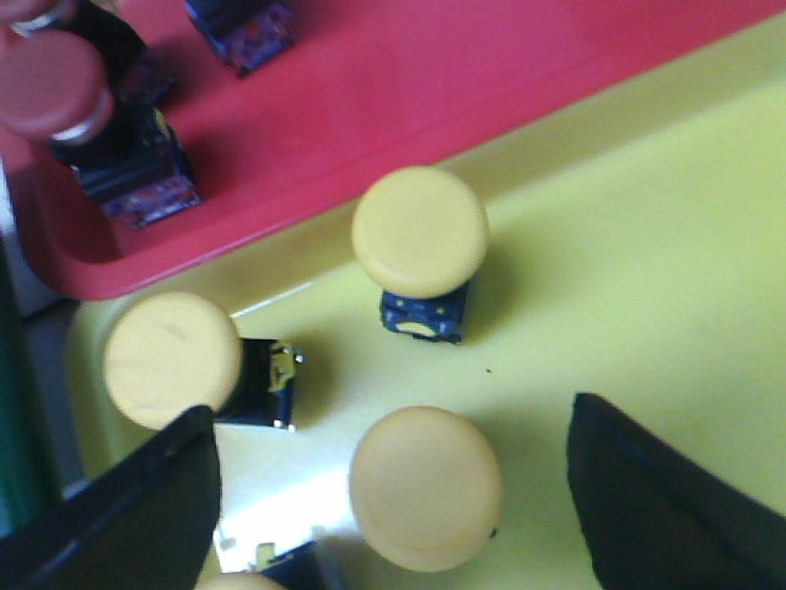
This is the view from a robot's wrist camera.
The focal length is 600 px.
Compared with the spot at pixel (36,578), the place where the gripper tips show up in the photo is higher.
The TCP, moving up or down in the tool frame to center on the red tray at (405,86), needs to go 5.7 centimetres up.
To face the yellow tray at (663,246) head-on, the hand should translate 10.3 centimetres right and 0.0 centimetres up.
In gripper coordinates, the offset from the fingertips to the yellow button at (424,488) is 0.6 centimetres right, 3.0 centimetres down and 2.4 centimetres forward.
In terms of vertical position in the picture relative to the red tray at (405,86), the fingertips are further down.
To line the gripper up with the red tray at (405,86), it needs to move 0.3 centimetres right.
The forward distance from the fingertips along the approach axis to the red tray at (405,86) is 18.5 centimetres.
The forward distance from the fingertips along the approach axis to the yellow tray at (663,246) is 12.9 centimetres.
